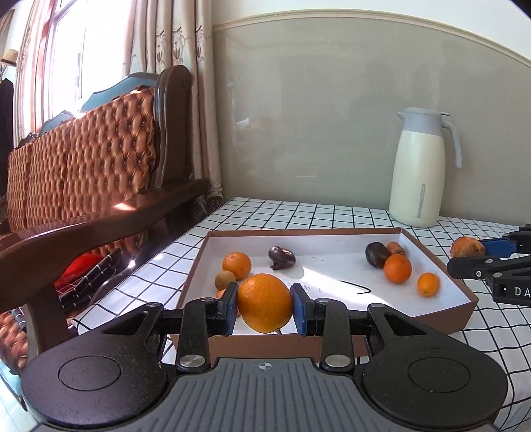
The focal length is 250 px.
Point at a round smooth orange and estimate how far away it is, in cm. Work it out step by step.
Pixel: (264, 299)
Edges: (241, 314), (289, 291)
Size in the image = sqrt((289 - 241)**2 + (314 - 291)**2) = 53 px
Real size ~ 2.9 cm
Depth = focal length * real size / size in the image = 250 * 2.9 / 53 = 13.7 cm
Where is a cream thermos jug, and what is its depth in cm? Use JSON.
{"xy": [417, 186], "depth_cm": 46.1}
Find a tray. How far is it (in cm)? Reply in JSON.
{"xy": [332, 267], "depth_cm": 36.1}
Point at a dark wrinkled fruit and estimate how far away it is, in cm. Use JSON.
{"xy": [377, 254], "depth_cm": 34.3}
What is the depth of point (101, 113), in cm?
59.2
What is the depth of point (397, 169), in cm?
49.8
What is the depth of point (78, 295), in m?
0.428
